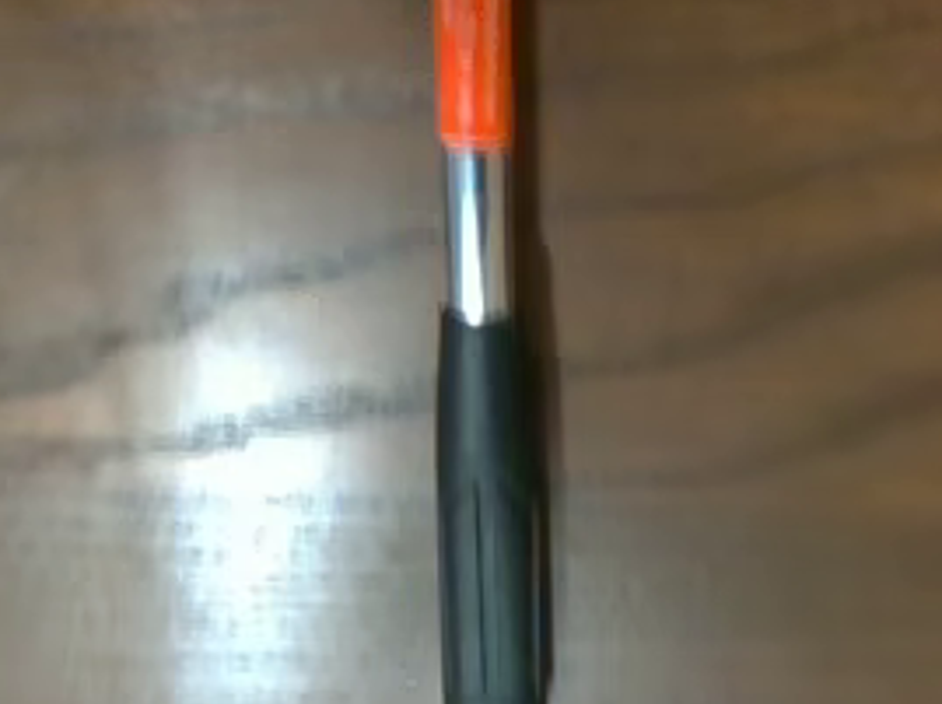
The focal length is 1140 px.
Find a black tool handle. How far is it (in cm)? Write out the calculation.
Pixel: (485, 439)
Endpoints: (439, 537), (544, 537)
Apparent size = 544 - 439 = 105 px
True size ≈ 1.6 cm
Distance from the camera = focal length · true size / apparent size = 1140 · 1.6 / 105 = 17.4 cm
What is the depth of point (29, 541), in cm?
19.0
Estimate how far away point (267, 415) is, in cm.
17.8
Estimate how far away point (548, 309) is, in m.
0.168
